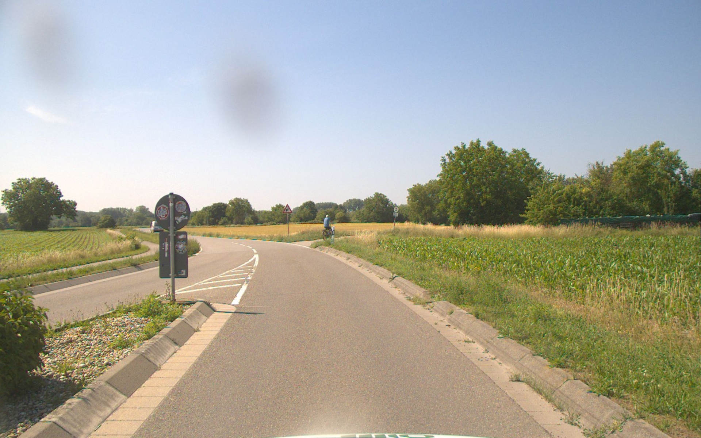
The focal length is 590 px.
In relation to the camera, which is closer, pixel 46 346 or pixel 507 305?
pixel 46 346

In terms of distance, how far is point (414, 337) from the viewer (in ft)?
25.0

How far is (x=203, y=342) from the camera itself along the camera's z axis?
7.25m

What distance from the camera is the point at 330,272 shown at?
16902 millimetres

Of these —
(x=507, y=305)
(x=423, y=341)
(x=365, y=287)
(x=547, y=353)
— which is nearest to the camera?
(x=547, y=353)

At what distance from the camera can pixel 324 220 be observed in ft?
138

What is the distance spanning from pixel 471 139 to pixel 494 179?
6372mm

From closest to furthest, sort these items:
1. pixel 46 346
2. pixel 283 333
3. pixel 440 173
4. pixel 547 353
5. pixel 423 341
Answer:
pixel 46 346 < pixel 547 353 < pixel 423 341 < pixel 283 333 < pixel 440 173

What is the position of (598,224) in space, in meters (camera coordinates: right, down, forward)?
(20.25, 0.69, 49.36)

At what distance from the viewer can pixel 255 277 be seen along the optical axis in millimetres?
15661

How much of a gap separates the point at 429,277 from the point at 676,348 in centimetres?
775

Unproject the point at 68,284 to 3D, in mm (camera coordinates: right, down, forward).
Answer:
(-7278, 1658, 14899)

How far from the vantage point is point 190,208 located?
9929 millimetres

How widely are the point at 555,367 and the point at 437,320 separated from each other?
11.3 ft

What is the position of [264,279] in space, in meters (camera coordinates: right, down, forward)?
(-2.36, 1.55, 15.10)

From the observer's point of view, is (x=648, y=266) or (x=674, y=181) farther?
(x=674, y=181)

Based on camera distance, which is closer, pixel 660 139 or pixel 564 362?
pixel 564 362

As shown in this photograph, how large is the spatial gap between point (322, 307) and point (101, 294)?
584 centimetres

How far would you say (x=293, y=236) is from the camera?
4548 centimetres

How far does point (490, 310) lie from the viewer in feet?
28.2

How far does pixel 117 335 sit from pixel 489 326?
468 cm

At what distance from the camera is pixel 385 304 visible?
34.6 feet

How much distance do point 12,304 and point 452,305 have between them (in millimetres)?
6377
